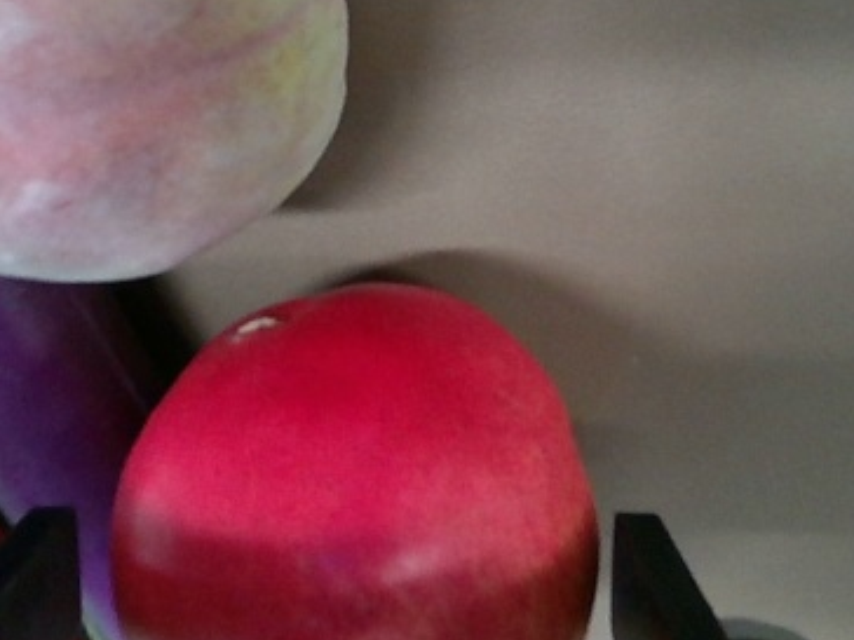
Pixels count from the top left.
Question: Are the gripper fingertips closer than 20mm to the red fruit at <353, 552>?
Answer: No

